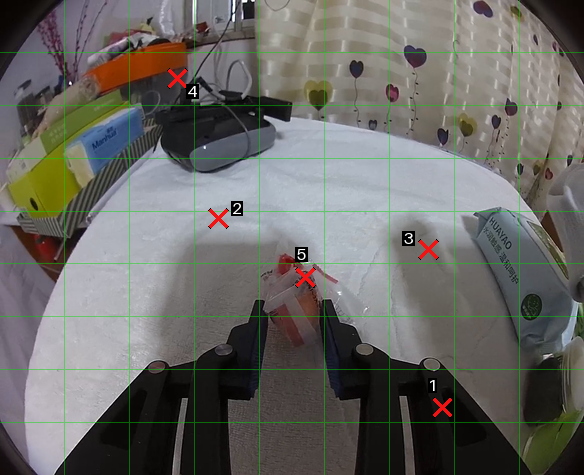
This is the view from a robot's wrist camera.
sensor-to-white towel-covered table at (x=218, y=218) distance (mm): 186
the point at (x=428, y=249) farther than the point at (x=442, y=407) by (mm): 132
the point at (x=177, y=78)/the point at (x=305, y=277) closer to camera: point at (x=305, y=277)
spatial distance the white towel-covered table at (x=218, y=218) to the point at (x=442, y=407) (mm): 194
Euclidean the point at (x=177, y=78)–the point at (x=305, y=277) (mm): 642
